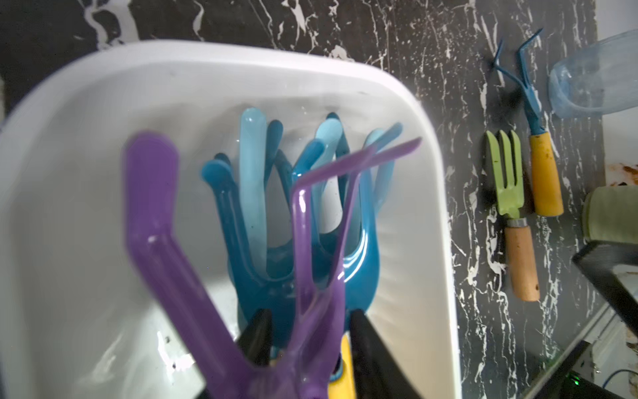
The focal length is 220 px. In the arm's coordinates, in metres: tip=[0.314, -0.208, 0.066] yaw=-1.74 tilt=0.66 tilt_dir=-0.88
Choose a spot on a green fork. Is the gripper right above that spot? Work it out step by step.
Green fork: pixel (510, 194)
Where the gripper would land: (274, 280)
Offset right in the picture ≈ 0.273 m
Offset up in the picture ≈ 0.053 m
Picture right, in the arm's axes = (cos(yaw), sin(yaw)) = (cos(-1.74), sin(-1.74)) = (-0.168, -0.986)
Picture up, in the arm's axes = (-sin(yaw), cos(yaw)) = (0.986, -0.168)
Move = offset right × picture right + offset up × picture up = 0.273 × (-0.168, -0.986) + 0.053 × (0.986, -0.168) = (0.006, -0.278) m
Goal = tip + move = (0.314, -0.208) + (0.006, -0.278) = (0.320, -0.486) m
Distance to move = √(0.006² + (-0.278)²) = 0.278 m
Lined up (within 0.02 m)? 0.278 ≥ 0.02, so no
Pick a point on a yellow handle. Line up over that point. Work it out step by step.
Yellow handle: pixel (546, 185)
Where the gripper would land: (274, 280)
Offset right in the picture ≈ 0.333 m
Offset up in the picture ≈ 0.064 m
Picture right, in the arm's axes = (cos(yaw), sin(yaw)) = (cos(-1.74), sin(-1.74)) = (-0.168, -0.986)
Picture up, in the arm's axes = (-sin(yaw), cos(yaw)) = (0.986, -0.168)
Move = offset right × picture right + offset up × picture up = 0.333 × (-0.168, -0.986) + 0.064 × (0.986, -0.168) = (0.007, -0.339) m
Goal = tip + move = (0.314, -0.208) + (0.007, -0.339) = (0.321, -0.547) m
Distance to move = √(0.007² + (-0.339)²) = 0.339 m
Lined up to begin with (within 0.02 m)? 0.339 ≥ 0.02, so no
